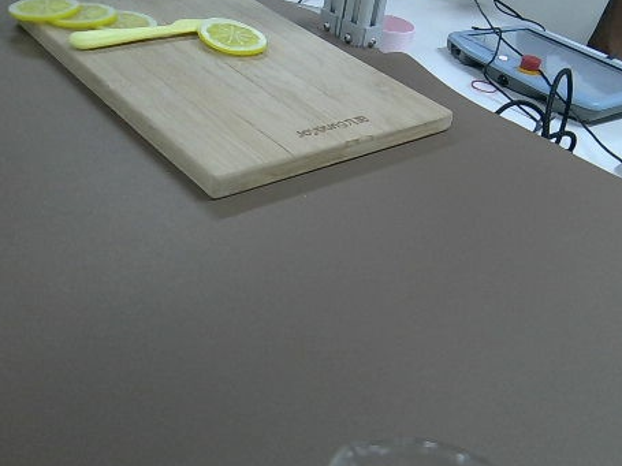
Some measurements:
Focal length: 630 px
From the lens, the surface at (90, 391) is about 11.0 inches away.
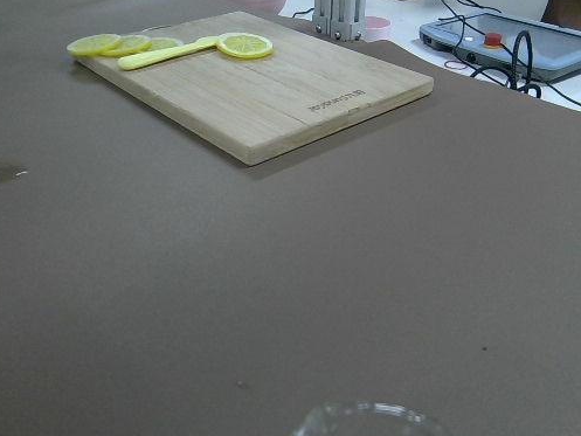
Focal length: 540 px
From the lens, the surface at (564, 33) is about 39.0 inches away.
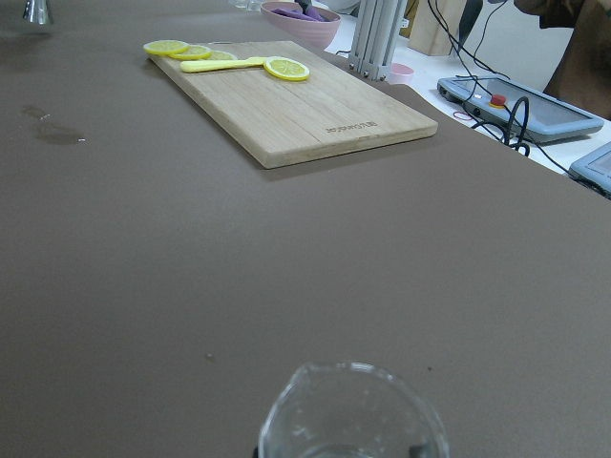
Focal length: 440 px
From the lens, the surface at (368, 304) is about 11.5 inches away.
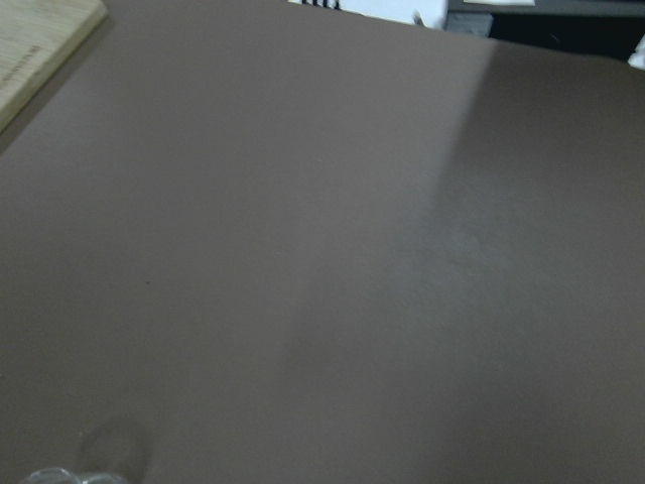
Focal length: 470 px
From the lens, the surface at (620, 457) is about 11.4 inches away.
